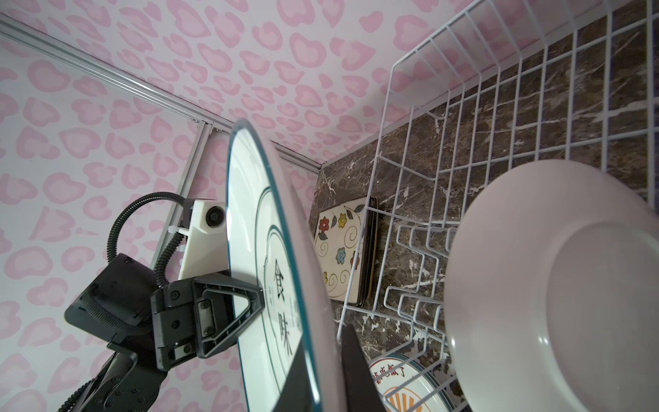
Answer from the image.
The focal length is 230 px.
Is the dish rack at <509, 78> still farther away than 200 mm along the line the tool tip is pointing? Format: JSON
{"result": true}
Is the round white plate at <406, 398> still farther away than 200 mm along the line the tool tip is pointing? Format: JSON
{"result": false}
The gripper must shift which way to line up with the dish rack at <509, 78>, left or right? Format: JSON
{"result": "right"}
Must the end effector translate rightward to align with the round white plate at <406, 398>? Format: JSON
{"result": true}
